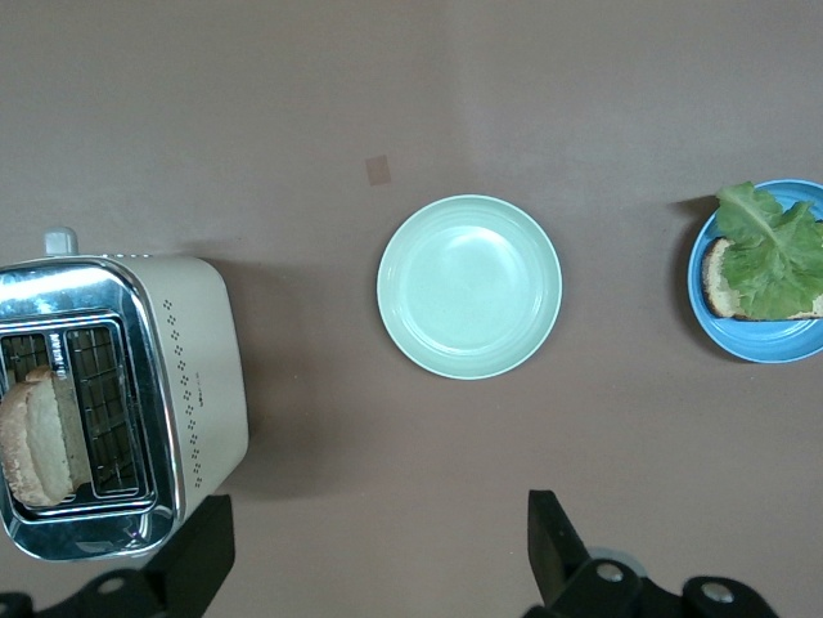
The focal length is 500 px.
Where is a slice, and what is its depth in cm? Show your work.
Location: (44, 451)
Endpoints: (27, 375), (54, 503)
Apparent span = √((54 − 27)² + (503 − 375)²) = 131 px
Actual span ≈ 10.0 cm
Distance = focal length × actual span ÷ apparent span = 500 × 10.0 ÷ 131 = 38.2 cm
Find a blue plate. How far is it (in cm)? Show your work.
Location: (470, 283)
Endpoints: (404, 352), (534, 222)
Apparent span = √((534 − 404)² + (352 − 222)²) = 184 px
Actual span ≈ 20.1 cm
Distance = focal length × actual span ÷ apparent span = 500 × 20.1 ÷ 184 = 54.6 cm
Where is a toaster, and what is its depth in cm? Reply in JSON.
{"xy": [135, 328], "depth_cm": 38.7}
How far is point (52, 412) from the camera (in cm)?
38.2
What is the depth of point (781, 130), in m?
0.54
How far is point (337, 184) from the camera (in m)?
0.55
